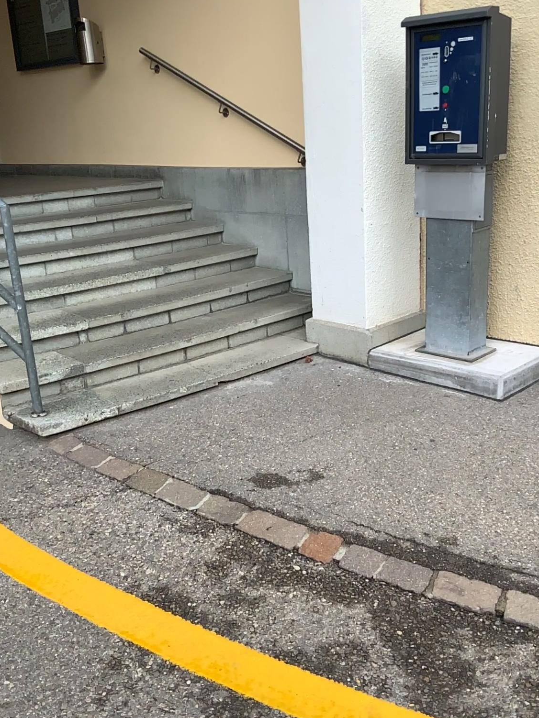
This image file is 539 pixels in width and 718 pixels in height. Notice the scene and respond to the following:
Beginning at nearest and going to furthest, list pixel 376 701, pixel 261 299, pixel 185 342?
pixel 376 701 → pixel 185 342 → pixel 261 299

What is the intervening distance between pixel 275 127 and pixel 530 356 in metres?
2.18

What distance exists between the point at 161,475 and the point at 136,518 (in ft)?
1.06

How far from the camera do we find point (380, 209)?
4.23 m

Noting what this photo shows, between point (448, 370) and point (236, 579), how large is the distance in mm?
1900

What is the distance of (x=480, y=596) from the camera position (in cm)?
234

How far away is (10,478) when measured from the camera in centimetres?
325

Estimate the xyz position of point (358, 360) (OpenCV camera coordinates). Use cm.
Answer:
(50, 1, 426)

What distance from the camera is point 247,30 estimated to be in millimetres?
4928

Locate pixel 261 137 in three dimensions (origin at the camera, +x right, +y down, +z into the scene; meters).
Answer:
(-0.05, -1.45, 4.99)

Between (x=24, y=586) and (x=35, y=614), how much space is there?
170 mm

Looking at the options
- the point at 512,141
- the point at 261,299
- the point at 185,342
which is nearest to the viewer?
the point at 512,141

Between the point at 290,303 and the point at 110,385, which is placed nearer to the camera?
the point at 110,385

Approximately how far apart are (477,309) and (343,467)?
50.1 inches

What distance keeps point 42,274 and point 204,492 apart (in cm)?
222

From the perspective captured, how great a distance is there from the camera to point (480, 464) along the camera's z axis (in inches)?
123

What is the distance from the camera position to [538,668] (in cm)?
205

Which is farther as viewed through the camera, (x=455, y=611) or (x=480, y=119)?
(x=480, y=119)

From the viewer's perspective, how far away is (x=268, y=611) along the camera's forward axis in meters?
2.35

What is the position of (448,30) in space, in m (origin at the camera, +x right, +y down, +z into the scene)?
(0.83, -1.52, 3.51)

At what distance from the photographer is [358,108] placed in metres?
3.89

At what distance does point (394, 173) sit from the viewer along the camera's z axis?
4.28m

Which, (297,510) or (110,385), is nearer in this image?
(297,510)
